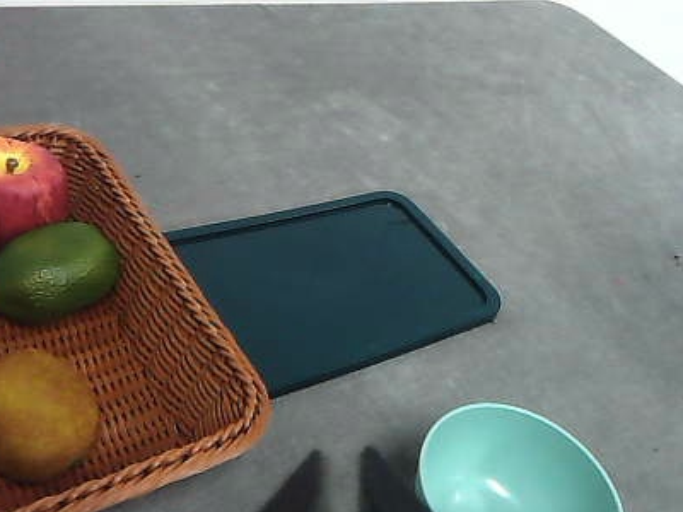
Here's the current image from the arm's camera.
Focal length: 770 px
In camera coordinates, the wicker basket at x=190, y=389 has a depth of 44.8 cm.
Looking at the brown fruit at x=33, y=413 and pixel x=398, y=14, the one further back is pixel x=398, y=14.
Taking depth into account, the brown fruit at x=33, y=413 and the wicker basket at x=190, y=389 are 9.2 cm apart.
